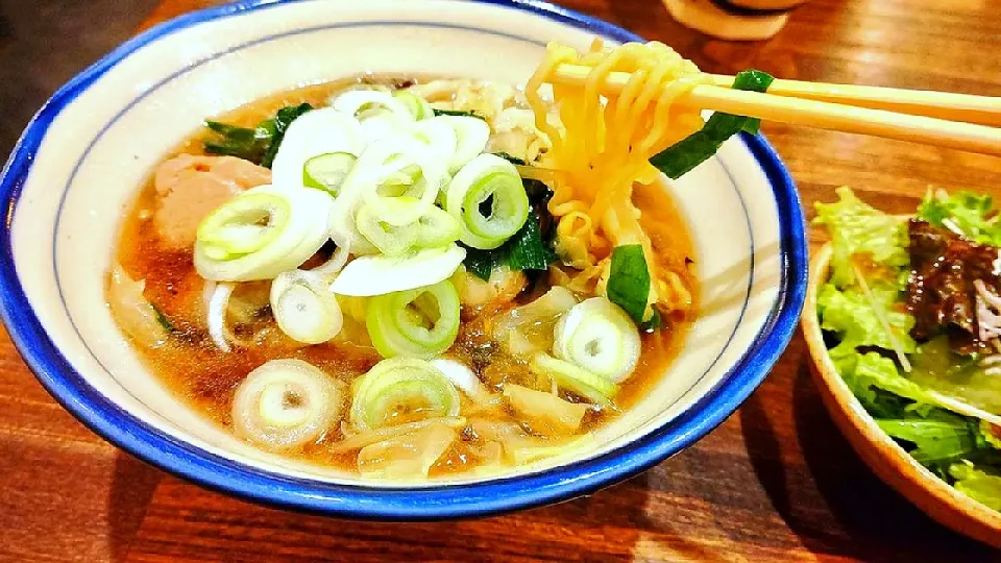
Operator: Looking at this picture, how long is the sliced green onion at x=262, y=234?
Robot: 1.5 in
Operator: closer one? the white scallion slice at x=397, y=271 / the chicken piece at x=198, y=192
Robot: the white scallion slice
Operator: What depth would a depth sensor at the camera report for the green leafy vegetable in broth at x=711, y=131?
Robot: 9.8 in
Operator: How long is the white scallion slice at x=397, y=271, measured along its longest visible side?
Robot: 1.4 in
